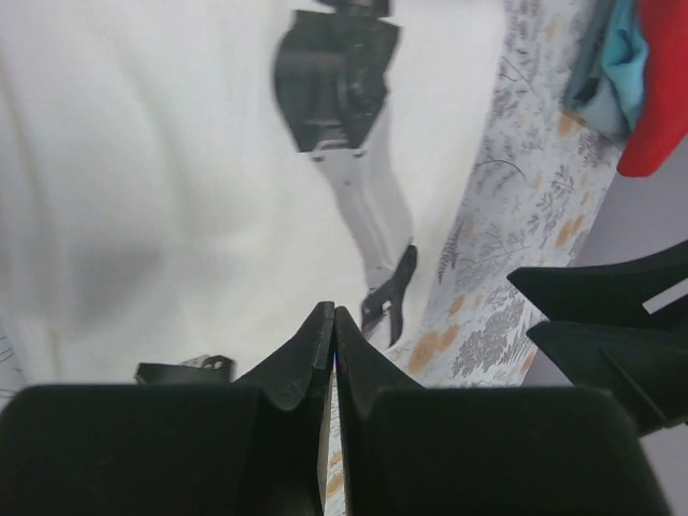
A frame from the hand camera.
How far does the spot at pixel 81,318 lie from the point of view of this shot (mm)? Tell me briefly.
Close to 164 millimetres.
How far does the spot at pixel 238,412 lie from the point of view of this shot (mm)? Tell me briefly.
Close to 32 millimetres.
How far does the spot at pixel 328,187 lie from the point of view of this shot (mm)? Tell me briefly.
Close to 195 millimetres.
